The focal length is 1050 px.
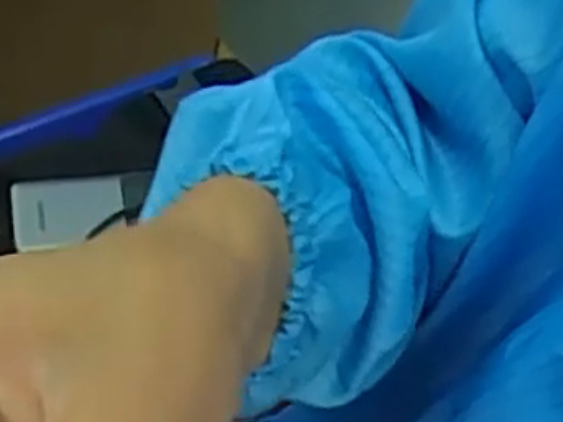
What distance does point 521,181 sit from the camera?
1.066 feet

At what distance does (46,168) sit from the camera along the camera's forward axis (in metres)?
0.757

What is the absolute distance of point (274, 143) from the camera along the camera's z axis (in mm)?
294

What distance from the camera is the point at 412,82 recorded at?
37.1 cm

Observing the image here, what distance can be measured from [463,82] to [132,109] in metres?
0.464

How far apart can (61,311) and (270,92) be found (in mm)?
128

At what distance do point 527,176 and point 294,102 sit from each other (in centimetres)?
7.3

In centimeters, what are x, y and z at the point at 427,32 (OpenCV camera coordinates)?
(5.0, -6.2, 36.4)

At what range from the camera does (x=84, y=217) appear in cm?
66.2

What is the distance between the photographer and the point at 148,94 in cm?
77.9

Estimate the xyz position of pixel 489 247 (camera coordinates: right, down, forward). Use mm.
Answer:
(66, 11, 343)

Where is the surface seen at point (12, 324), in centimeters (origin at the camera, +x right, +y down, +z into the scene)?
(-4.8, 2.0, 18.5)

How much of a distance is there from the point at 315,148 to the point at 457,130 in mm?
61

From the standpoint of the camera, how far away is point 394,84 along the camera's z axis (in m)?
0.370

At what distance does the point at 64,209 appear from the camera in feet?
2.161

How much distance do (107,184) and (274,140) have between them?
0.399m

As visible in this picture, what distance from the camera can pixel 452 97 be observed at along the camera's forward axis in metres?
0.354
